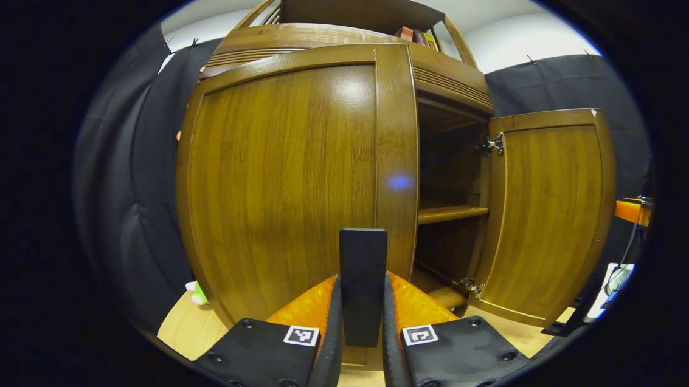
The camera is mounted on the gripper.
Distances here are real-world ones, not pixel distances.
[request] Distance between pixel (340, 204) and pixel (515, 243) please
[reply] ~0.381 m.
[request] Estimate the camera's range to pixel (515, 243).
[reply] ~0.271 m.
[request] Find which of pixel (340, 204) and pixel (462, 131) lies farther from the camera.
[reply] Pixel (462, 131).
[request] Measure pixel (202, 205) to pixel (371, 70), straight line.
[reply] ~0.249 m.
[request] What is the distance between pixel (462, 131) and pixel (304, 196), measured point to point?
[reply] ~0.440 m.
